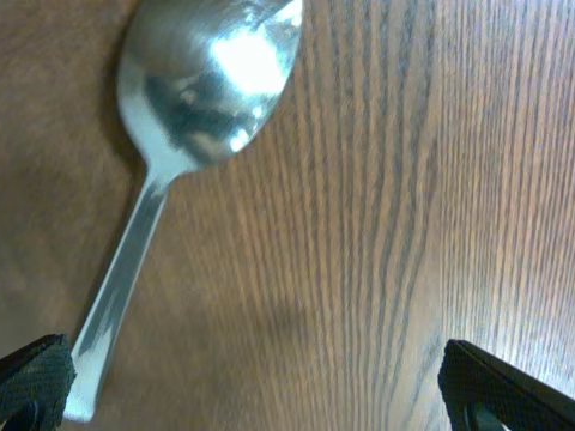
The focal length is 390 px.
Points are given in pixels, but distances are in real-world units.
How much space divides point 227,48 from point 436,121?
2.59 inches

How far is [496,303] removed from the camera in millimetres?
149

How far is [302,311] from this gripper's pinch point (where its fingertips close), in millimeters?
52

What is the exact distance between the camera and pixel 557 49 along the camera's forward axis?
4.56 inches

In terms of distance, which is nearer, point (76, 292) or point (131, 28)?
point (131, 28)

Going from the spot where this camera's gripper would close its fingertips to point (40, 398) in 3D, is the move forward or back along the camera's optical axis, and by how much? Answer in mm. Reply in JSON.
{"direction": "back", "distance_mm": 17}

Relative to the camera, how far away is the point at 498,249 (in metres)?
0.140

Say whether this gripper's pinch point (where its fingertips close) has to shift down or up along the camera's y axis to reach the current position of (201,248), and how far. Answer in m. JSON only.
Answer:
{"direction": "up", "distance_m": 0.023}

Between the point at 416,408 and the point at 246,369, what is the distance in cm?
7.5

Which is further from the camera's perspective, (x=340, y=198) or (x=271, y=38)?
(x=340, y=198)

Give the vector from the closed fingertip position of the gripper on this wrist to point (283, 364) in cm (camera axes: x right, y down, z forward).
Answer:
(0.7, 2.5, 6.0)

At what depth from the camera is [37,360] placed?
0.077 m

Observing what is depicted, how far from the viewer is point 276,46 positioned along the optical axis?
10.5 centimetres

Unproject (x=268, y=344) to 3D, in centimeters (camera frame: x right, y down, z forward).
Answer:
(-0.7, 5.0, 15.0)

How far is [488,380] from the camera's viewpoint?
0.262 ft

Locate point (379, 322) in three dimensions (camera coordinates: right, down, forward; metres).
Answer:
(0.034, 0.040, 0.149)

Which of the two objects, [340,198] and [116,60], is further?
[340,198]

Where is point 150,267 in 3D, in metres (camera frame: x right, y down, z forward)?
(-0.048, 0.018, 0.133)

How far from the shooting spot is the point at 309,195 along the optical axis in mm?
127

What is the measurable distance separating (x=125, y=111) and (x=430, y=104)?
0.293 feet

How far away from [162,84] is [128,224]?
0.049m

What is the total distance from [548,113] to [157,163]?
11.8 cm

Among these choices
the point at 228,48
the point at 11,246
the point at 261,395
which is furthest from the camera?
the point at 261,395

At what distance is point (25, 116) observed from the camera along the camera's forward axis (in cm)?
11.0

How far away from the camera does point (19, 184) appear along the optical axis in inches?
4.63

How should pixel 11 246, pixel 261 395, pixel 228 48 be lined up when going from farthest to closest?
pixel 261 395, pixel 11 246, pixel 228 48

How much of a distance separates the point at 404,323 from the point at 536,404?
8.3cm
